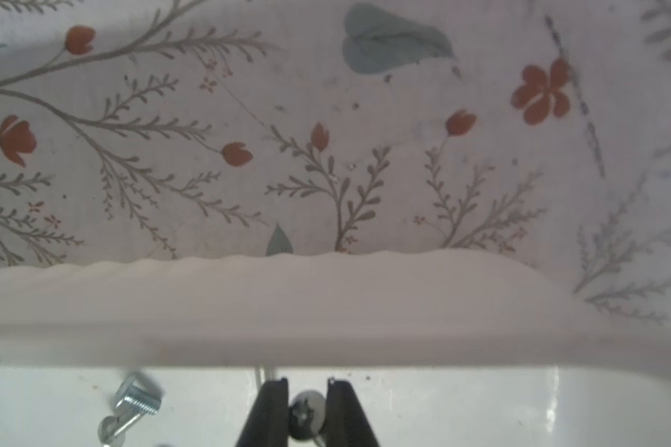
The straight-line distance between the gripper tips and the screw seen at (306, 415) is 0.3 cm.
